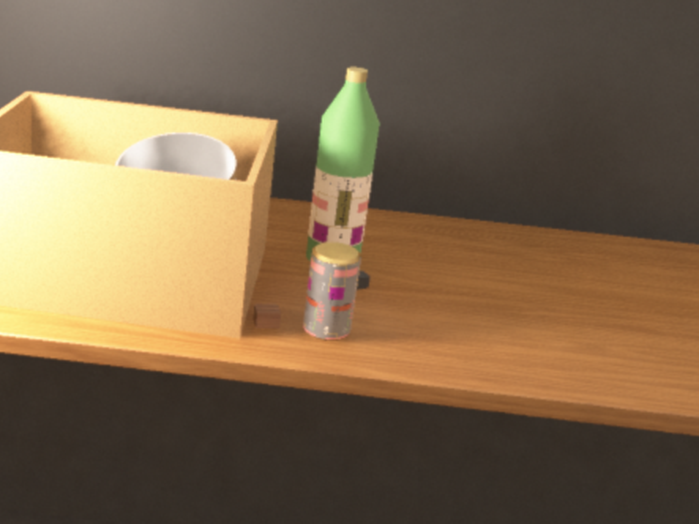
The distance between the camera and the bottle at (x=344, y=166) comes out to 4.7 ft.
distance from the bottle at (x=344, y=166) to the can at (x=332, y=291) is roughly 0.8 ft
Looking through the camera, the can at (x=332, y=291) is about 4.1 ft away.
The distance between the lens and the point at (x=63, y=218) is 3.9 ft.
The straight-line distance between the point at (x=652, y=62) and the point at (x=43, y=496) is 5.2 ft.
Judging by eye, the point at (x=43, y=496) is 7.0 ft from the camera.
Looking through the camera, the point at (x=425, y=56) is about 5.6 ft away.
